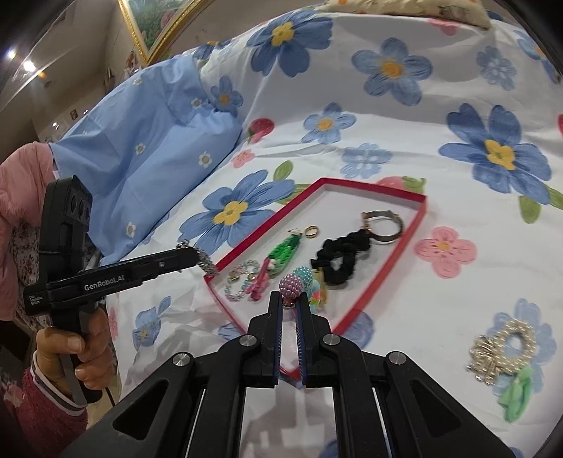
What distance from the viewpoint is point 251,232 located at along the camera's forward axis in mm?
372

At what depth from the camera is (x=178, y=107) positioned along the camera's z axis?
64.7cm

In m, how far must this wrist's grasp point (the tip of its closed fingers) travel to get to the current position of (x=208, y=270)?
0.119

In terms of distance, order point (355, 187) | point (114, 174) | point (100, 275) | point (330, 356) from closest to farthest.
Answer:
point (330, 356)
point (100, 275)
point (355, 187)
point (114, 174)

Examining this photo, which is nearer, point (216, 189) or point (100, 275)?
point (100, 275)

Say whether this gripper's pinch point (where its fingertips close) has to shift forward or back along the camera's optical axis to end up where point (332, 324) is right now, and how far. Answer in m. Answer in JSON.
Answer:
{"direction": "forward", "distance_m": 0.081}

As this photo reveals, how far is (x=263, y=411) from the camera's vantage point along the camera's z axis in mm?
142

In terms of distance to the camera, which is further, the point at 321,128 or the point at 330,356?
the point at 321,128

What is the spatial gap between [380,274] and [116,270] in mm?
234

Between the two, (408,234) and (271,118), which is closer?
(408,234)

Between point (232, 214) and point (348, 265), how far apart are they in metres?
0.294

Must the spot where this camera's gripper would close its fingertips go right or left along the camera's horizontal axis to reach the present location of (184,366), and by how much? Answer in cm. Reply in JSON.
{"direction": "left", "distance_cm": 3.7}

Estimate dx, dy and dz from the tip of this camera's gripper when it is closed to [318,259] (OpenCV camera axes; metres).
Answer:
(0.039, -0.015, 0.138)

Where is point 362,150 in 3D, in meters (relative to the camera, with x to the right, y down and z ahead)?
(0.160, -0.191, 0.408)

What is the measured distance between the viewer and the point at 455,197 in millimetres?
250

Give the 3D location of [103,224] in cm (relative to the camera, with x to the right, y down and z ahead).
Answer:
(-60.9, -5.8, 53.2)

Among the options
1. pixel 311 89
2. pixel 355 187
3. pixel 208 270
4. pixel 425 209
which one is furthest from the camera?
pixel 311 89

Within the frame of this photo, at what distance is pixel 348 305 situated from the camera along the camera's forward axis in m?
0.221

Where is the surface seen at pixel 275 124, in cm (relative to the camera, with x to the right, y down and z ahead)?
(-3.3, -35.7, 59.6)

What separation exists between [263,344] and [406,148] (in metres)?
0.437

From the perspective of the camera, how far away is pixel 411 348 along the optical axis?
0.517ft

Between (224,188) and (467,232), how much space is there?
0.543m

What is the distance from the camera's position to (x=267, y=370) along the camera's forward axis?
0.217 ft

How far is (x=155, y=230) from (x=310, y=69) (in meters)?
0.602

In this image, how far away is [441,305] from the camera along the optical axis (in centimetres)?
17.2

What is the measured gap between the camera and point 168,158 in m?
0.573
